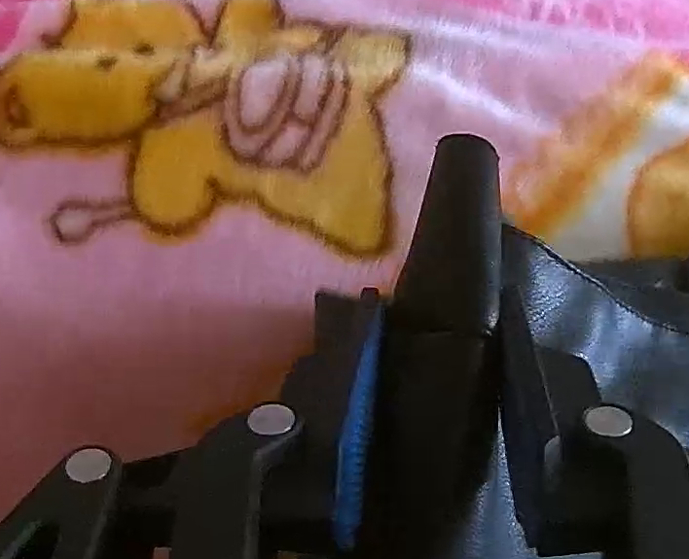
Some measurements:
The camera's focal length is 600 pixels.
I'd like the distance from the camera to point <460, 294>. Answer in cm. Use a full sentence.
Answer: Relative to the camera, point <460, 294> sits at a depth of 12.3 centimeters.
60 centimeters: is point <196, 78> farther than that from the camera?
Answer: No
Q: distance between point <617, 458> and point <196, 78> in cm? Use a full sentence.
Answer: The distance of point <617, 458> from point <196, 78> is about 24.5 centimeters.
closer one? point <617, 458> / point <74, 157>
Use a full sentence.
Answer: Weighing point <617, 458> against point <74, 157> for camera distance, the nearer is point <617, 458>.
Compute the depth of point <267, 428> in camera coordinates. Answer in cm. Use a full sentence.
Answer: The photo places point <267, 428> at a depth of 8.4 centimeters.
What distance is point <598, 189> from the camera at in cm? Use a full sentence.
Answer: Along the camera's viewing axis, point <598, 189> is 27.1 centimeters out.
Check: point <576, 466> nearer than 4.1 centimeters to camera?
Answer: No
